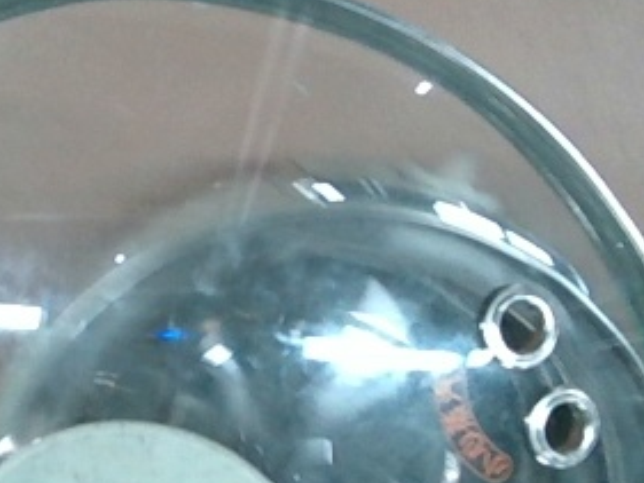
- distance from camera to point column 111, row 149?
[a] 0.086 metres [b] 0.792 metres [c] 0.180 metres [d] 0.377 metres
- d
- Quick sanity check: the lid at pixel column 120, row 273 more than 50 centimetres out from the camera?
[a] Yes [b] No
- b
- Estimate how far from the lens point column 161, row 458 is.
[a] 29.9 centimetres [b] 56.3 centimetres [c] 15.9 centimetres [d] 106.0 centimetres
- c
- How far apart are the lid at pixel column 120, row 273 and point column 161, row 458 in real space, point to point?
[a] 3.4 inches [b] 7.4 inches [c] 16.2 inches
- a
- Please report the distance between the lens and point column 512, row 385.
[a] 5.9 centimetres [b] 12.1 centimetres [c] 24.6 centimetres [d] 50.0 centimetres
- c
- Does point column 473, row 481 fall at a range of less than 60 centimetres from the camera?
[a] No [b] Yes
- b
